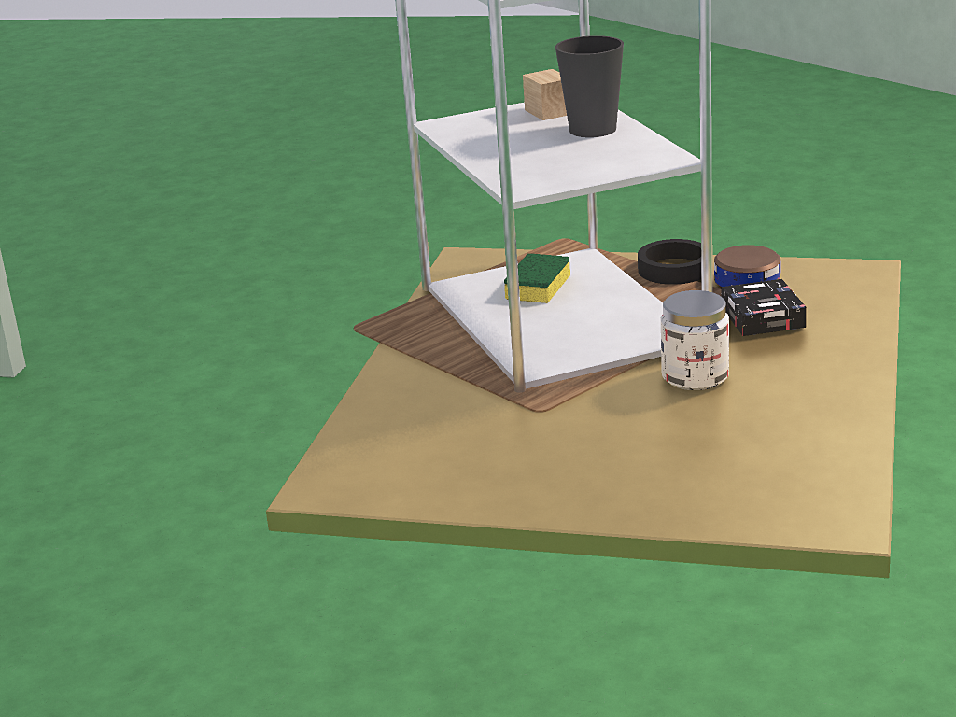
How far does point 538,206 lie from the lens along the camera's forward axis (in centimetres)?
460.7

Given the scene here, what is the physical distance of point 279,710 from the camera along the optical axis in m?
2.632

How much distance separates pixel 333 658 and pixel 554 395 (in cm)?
108.0

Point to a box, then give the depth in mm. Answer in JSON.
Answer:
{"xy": [764, 307], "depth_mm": 1941}

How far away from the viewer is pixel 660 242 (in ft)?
7.088

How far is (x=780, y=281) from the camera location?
6.584 ft

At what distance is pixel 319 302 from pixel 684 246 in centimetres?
206.6

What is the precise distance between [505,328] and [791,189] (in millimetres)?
2776

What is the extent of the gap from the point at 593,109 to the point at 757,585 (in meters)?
1.226

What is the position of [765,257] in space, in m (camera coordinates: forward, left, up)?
(2.062, -0.369, 0.130)

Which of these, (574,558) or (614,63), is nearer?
(614,63)

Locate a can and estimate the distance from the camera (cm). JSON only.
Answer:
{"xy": [746, 265], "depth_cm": 204.2}

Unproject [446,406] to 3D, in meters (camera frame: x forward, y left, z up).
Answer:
(1.837, 0.036, -0.055)

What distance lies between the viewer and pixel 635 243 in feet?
14.147

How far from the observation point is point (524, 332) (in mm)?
1973

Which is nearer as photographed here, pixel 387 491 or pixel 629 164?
pixel 387 491

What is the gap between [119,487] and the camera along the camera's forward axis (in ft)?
10.919

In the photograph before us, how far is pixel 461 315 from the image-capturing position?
80.05 inches

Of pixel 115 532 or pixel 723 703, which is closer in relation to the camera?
pixel 723 703
